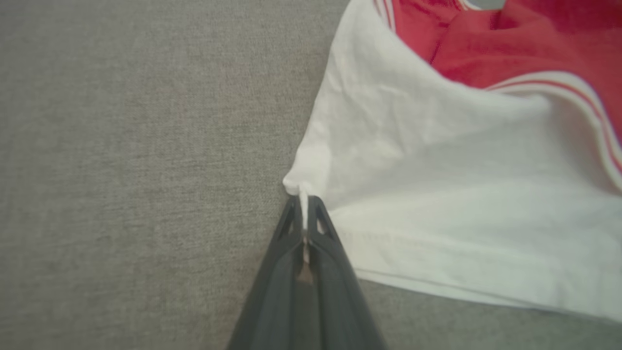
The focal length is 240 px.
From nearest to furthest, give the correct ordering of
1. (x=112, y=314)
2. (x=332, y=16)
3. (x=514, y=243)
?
(x=112, y=314) → (x=514, y=243) → (x=332, y=16)

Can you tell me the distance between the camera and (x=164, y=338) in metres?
0.07

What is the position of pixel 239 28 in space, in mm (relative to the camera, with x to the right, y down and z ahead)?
(-41, -91, 136)

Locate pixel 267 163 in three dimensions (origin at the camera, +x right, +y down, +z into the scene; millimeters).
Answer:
(-18, -9, 101)

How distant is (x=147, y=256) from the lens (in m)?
0.08

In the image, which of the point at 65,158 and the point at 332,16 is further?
the point at 332,16

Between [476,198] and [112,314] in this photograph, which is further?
[476,198]

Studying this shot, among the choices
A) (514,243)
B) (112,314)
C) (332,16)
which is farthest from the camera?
(332,16)

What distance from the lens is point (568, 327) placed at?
3.67 inches

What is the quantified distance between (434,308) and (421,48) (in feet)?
0.41

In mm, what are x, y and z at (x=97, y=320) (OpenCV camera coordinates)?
(-69, 44, 74)

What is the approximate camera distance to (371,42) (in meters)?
0.10

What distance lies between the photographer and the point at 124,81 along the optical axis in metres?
0.11

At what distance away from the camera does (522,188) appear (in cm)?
9.6

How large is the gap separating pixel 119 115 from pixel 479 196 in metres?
0.16

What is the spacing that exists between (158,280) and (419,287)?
0.312 ft

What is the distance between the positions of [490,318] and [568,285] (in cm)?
3.9

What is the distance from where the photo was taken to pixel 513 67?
0.312 feet

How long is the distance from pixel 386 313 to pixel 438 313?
0.067ft

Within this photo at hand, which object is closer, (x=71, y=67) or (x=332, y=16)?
(x=71, y=67)

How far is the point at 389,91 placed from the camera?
94 millimetres

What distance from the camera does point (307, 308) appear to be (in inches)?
3.33

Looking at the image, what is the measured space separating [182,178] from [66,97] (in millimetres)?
74
